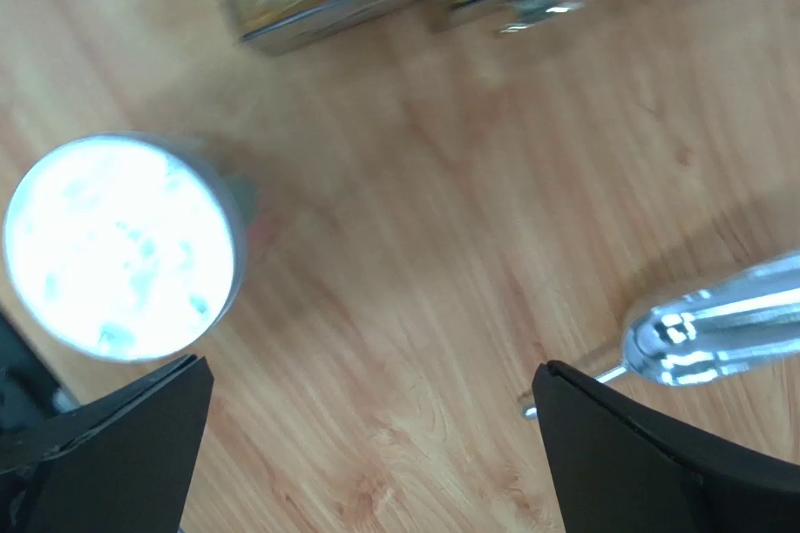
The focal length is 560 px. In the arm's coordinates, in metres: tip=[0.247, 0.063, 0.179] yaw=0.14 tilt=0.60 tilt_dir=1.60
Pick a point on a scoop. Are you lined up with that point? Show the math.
Scoop: at (752, 313)
Going straight down, the gripper lands at: (352, 251)
Offset right in the picture ≈ 0.213 m
Offset up in the picture ≈ -0.032 m
Picture right, in the arm's axes = (cos(yaw), sin(yaw)) = (cos(0.14), sin(0.14)) = (0.990, 0.140)
Picture up, in the arm's axes = (-sin(yaw), cos(yaw)) = (-0.140, 0.990)
Move = offset right × picture right + offset up × picture up = 0.213 × (0.990, 0.140) + (-0.032) × (-0.140, 0.990) = (0.215, -0.002) m
Goal = tip + move = (0.247, 0.063) + (0.215, -0.002) = (0.462, 0.061) m
Distance to move = √(0.215² + (-0.002)²) = 0.215 m
Lined up (within 0.02 m)? 0.215 ≥ 0.02, so no
